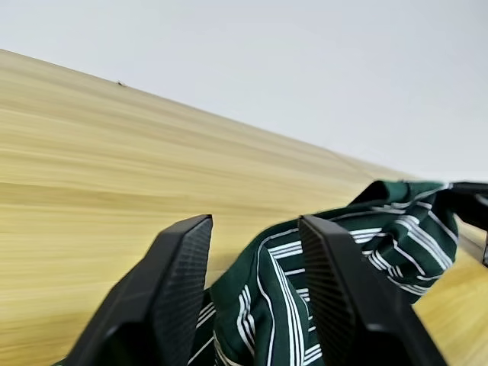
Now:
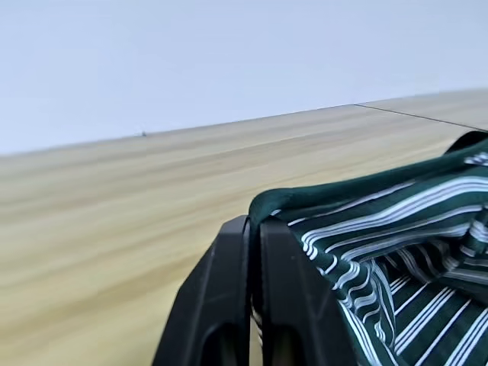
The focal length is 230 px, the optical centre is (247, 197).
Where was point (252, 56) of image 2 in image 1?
[254, 62]
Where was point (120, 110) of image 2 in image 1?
[105, 48]
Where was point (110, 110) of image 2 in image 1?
[95, 43]
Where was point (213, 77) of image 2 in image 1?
[211, 62]
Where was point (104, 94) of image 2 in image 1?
[96, 24]
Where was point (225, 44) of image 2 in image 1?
[233, 39]
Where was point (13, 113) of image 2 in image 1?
out of view
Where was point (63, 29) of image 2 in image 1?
out of view
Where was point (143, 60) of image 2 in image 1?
[149, 12]
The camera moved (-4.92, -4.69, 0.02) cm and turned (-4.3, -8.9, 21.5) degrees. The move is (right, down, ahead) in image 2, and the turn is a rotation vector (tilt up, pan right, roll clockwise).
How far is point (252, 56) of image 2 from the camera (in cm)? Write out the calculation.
Same point in image 1: (254, 62)
Lens distortion: small
Without the rotation = (254, 62) rotated by (4.3, 8.9, -21.5) degrees = (234, 39)
Shift in x = 234 - 252 = -18 px
Pixels from centre = 234 - 247 = -13 px
Depth = (focal length · move right - pixels from centre · move ahead) / shift = (230 · (-4.92) - (-13) · 0.02) / (-18) = (-1131.6 - (-0.26)) / (-18) = -1131.34 / (-18) = 62.9 cm
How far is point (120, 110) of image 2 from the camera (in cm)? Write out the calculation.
Same point in image 1: (105, 48)
Lens distortion: small
Without the rotation = (105, 48) rotated by (4.3, 8.9, -21.5) degrees = (101, 92)
Shift in x = 101 - 120 = -19 px
Pixels from centre = 101 - 247 = -146 px
Depth = (focal length · move right - pixels from centre · move ahead) / shift = (230 · (-4.92) - (-146) · 0.02) / (-19) = (-1131.6 - (-2.92)) / (-19) = -1128.68 / (-19) = 59.4 cm
